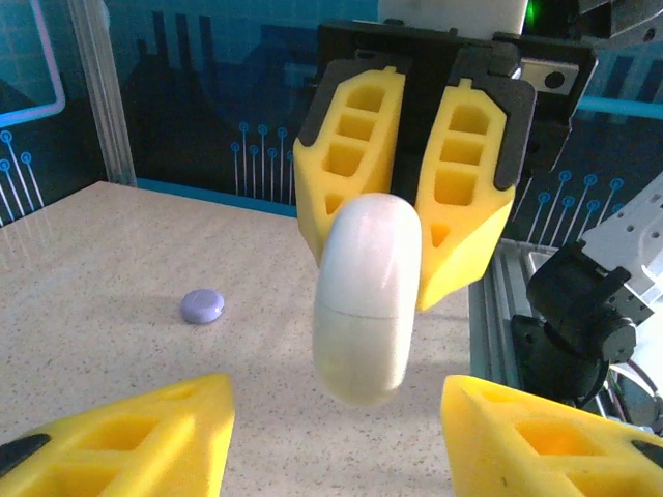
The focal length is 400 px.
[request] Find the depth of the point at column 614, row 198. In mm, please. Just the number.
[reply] 610
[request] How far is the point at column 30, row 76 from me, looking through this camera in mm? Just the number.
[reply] 624
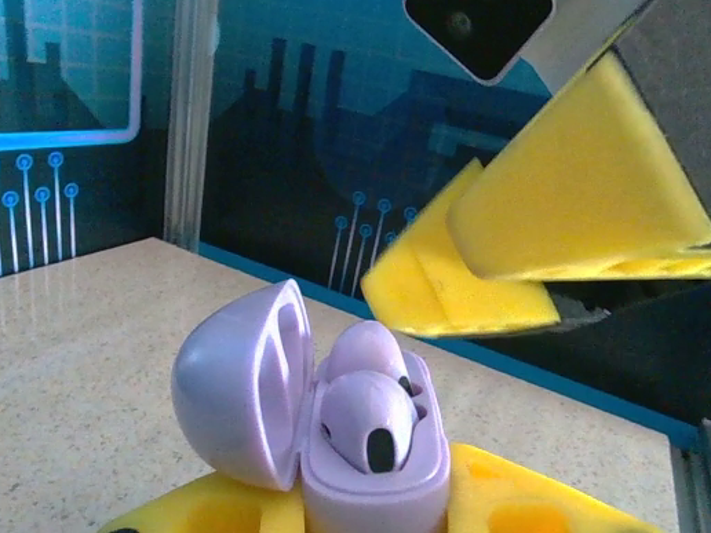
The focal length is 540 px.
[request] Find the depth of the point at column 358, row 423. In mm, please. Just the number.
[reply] 68
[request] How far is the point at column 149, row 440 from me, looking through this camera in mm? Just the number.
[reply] 409
